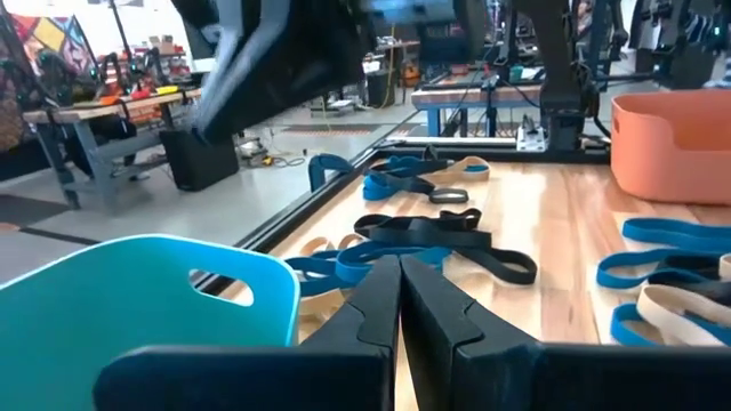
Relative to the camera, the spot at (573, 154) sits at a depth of 66.6 centimeters.
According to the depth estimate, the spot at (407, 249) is 41.8 centimeters from the camera.
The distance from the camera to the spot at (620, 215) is 47.5 centimeters.
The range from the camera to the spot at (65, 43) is 302.3 centimeters.
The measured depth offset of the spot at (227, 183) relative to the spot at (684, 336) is 349.7 centimeters.
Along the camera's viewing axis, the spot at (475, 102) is 174.9 centimeters out.
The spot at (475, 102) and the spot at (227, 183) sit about 280.3 centimeters from each other.
